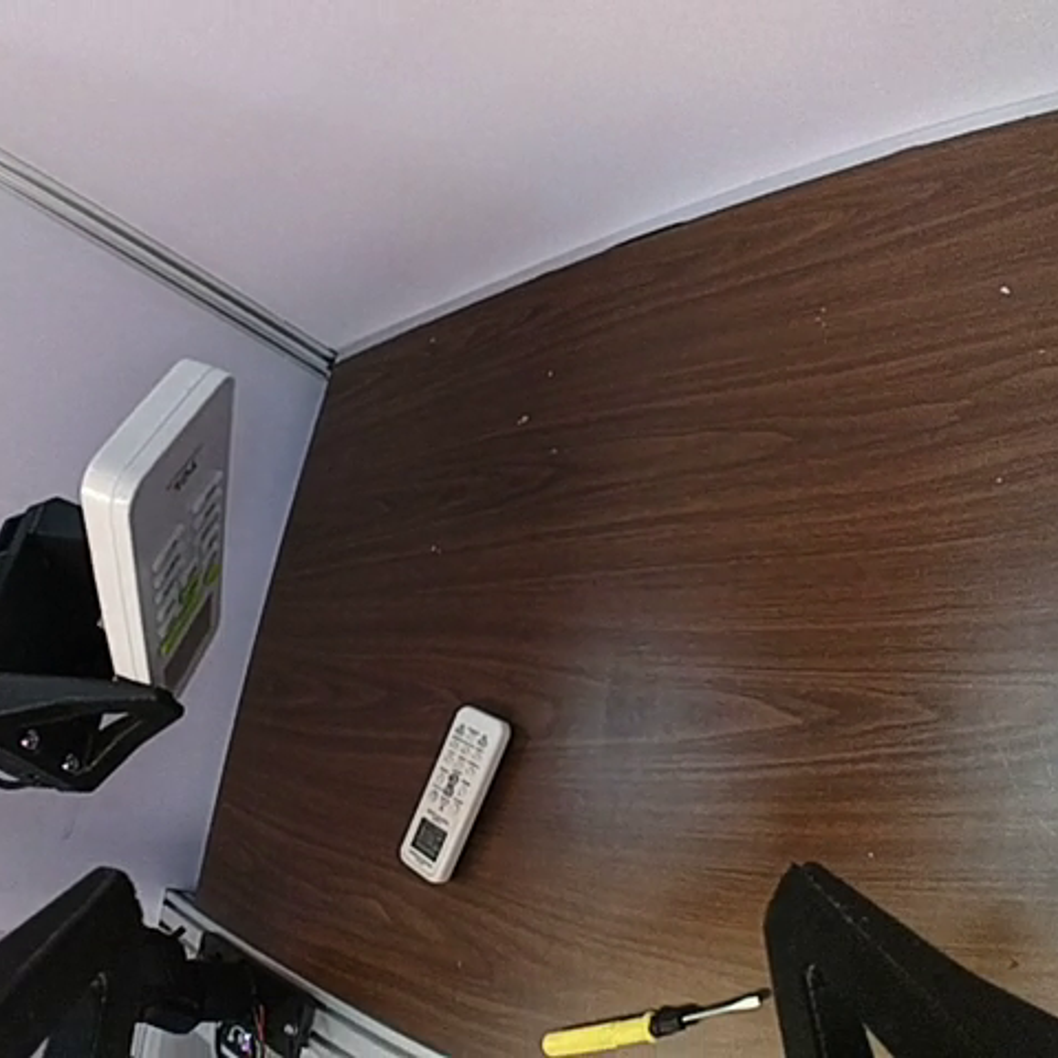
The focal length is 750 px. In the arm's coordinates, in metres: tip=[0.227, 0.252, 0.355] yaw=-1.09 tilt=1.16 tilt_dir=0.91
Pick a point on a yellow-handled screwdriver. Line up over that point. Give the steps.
Yellow-handled screwdriver: pixel (677, 1023)
Where the gripper would land: (920, 888)
Gap right in the picture: about -0.144 m
Gap up in the picture: about -0.055 m
Picture right, in the arm's axes = (cos(yaw), sin(yaw)) = (cos(-1.09), sin(-1.09)) = (0.462, -0.887)
Picture up, in the arm's axes = (-sin(yaw), cos(yaw)) = (0.887, 0.462)
Move = gap right * picture right + gap up * picture up = -0.144 * (0.462, -0.887) + (-0.055) * (0.887, 0.462) = (-0.115, 0.102) m
New position = tip + move = (0.227, 0.252) + (-0.115, 0.102) = (0.112, 0.354) m
Length of the move = sqrt((-0.115)^2 + 0.102^2) = 0.154 m
Already lined up (within 0.02 m)? 0.154 >= 0.02, so no
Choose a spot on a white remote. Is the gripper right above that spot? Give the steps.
White remote: pixel (474, 739)
Where the gripper would land: (920, 888)
Gap right in the picture: about -0.281 m
Gap up in the picture: about 0.153 m
Picture right, in the arm's axes = (cos(yaw), sin(yaw)) = (cos(-1.09), sin(-1.09)) = (0.462, -0.887)
Picture up, in the arm's axes = (-sin(yaw), cos(yaw)) = (0.887, 0.462)
Move = gap right * picture right + gap up * picture up = -0.281 * (0.462, -0.887) + 0.153 * (0.887, 0.462) = (0.006, 0.320) m
New position = tip + move = (0.227, 0.252) + (0.006, 0.320) = (0.233, 0.572) m
Length of the move = sqrt(0.006^2 + 0.320^2) = 0.320 m
Lined up (within 0.02 m)? 0.320 >= 0.02, so no
